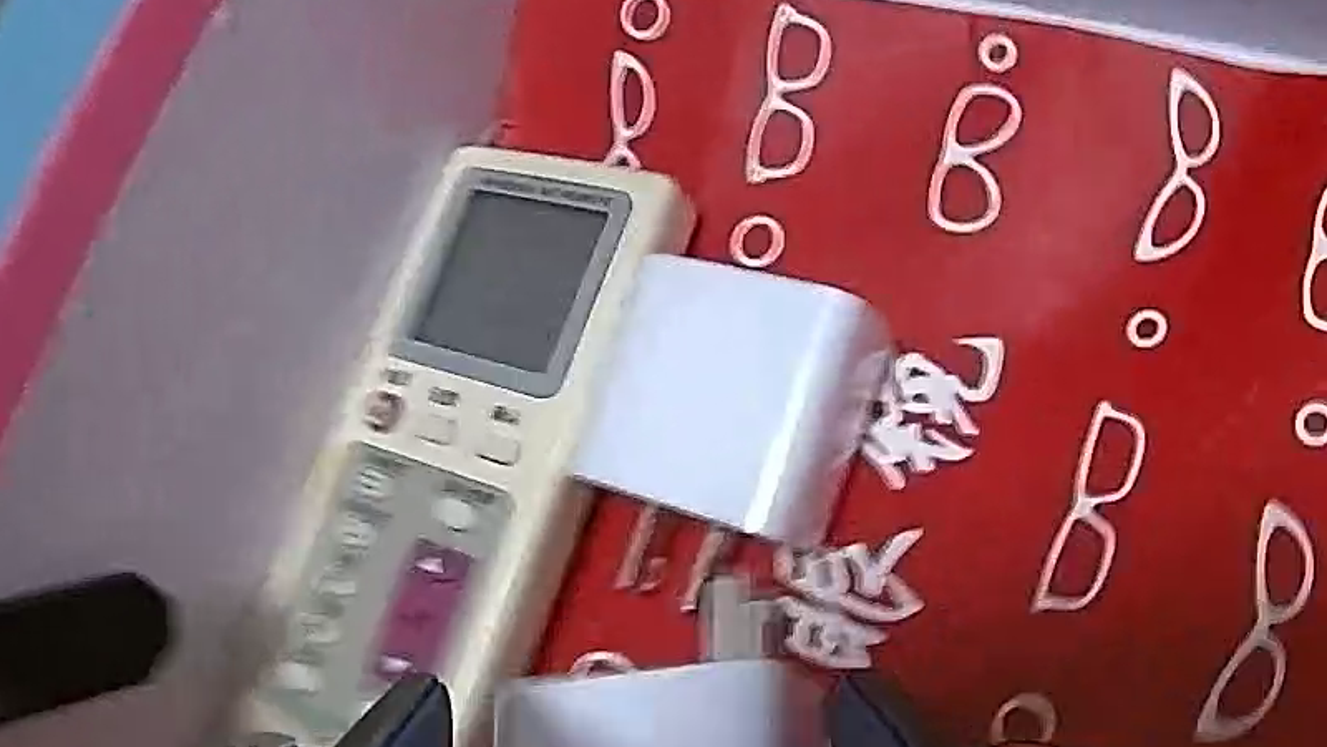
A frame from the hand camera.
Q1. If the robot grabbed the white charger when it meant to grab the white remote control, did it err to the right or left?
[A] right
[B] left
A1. [A]

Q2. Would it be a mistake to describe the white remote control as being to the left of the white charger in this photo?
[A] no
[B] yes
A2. [A]

